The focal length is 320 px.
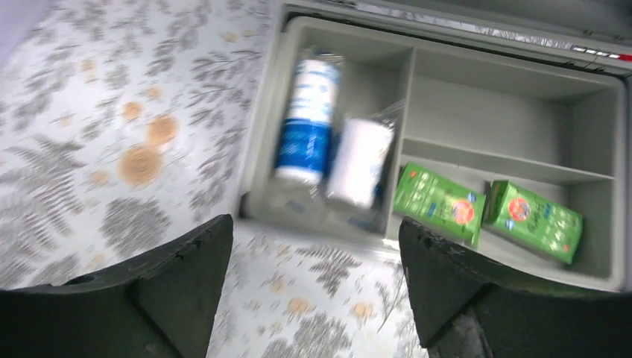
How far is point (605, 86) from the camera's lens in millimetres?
219

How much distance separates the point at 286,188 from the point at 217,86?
0.179 meters

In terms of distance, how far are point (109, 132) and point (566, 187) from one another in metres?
0.403

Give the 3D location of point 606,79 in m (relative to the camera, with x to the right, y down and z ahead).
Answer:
(0.198, -0.071, 0.218)

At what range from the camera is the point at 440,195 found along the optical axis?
213mm

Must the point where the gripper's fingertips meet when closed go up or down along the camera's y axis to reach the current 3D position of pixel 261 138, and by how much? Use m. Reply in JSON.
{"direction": "up", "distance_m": 0.046}

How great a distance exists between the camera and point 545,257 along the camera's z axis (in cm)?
22.0

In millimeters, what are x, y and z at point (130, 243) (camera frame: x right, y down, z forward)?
(-176, 57, 299)

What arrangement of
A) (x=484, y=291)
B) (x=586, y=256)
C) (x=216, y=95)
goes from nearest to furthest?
(x=484, y=291), (x=586, y=256), (x=216, y=95)

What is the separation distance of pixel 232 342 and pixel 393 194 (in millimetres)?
203

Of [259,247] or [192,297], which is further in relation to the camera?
[259,247]

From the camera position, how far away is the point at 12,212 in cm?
30.1

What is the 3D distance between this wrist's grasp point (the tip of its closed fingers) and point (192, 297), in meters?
0.063

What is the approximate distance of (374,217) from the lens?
20.4cm

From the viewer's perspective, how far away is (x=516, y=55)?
0.222m

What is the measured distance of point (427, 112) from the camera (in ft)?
0.795

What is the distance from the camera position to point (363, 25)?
0.220 metres

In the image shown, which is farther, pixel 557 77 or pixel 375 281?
pixel 375 281

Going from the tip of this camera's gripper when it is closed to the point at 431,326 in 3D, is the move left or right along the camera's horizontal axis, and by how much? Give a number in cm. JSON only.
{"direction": "right", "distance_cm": 4.0}

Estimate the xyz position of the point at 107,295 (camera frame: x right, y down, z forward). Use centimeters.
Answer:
(-4.1, 2.2, 6.2)

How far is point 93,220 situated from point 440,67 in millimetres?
333

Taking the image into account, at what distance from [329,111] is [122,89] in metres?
0.241

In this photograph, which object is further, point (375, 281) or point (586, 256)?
point (375, 281)

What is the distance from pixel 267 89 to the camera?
206 mm

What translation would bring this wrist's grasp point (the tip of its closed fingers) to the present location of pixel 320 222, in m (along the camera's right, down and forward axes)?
(0.004, 0.006, 0.052)

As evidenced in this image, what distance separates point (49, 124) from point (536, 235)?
17.25 inches

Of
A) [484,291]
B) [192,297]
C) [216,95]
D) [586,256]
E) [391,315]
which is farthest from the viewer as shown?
[216,95]
